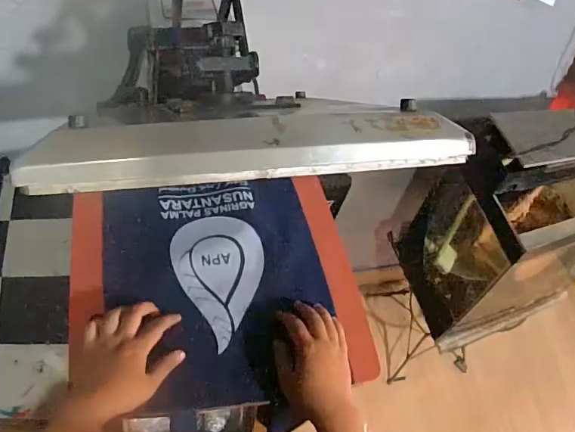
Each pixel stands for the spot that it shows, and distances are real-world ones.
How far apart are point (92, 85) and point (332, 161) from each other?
61.3 cm

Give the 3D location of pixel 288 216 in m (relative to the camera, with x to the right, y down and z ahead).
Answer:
(0.001, 0.000, 0.695)

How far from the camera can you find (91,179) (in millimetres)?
295

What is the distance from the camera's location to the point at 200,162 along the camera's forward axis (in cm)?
31.7

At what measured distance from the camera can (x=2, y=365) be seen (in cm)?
58.4

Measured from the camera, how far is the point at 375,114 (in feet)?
1.236

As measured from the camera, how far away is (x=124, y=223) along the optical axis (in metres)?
0.638

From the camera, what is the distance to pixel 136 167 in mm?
305

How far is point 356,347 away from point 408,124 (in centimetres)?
32.4

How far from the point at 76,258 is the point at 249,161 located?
35.4cm

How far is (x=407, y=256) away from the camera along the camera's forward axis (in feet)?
4.240

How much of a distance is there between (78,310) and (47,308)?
0.173m

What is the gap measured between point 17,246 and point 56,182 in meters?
0.519

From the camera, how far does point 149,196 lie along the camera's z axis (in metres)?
0.663

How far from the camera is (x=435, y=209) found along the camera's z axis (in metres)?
1.168

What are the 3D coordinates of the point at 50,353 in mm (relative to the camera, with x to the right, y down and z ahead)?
(-349, 220, 624)

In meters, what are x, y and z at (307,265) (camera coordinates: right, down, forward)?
(0.030, 0.069, 0.655)
